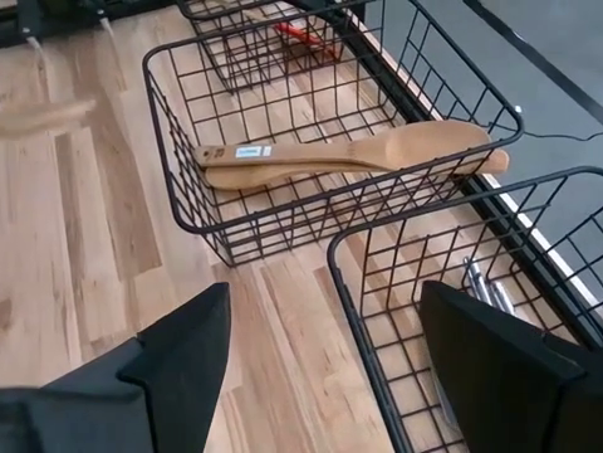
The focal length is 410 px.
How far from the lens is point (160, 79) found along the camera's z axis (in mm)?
546

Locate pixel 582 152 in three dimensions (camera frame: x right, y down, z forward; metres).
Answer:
(1.101, -0.289, 1.593)

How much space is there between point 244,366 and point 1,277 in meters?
0.264

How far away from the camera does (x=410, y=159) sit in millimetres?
379

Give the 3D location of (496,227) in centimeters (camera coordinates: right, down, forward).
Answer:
(19.5, 0.1, 40.6)

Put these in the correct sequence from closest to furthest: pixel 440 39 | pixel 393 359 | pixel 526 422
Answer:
1. pixel 526 422
2. pixel 393 359
3. pixel 440 39

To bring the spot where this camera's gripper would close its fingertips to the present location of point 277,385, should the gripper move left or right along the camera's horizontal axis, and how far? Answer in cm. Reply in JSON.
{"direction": "left", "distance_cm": 2.9}

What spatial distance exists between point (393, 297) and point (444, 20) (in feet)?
7.069

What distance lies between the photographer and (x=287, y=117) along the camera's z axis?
0.503 m

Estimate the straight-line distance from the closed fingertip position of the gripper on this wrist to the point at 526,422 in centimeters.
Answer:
5.3

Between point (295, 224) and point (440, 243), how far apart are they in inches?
5.74

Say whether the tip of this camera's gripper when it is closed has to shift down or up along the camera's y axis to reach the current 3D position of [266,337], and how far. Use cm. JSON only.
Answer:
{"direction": "down", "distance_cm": 8.1}

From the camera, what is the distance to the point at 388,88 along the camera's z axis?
51.0 centimetres

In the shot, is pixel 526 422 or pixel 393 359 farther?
pixel 393 359

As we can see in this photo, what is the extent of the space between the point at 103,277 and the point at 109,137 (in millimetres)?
191

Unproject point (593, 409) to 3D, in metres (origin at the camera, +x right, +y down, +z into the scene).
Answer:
(0.039, 0.024, 0.054)

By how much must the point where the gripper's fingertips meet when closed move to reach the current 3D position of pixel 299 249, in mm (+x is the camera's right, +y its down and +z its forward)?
(-10, 5, 297)

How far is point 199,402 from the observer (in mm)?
78

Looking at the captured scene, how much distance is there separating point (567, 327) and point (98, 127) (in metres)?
0.551

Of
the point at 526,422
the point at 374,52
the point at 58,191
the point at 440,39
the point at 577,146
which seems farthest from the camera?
the point at 440,39

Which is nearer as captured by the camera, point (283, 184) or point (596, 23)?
point (283, 184)

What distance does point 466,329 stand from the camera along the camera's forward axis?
83mm

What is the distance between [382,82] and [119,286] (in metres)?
0.392

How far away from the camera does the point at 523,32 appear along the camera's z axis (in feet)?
6.665

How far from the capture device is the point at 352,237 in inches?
16.27

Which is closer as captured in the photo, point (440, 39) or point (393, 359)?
point (393, 359)

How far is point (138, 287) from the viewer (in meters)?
0.388
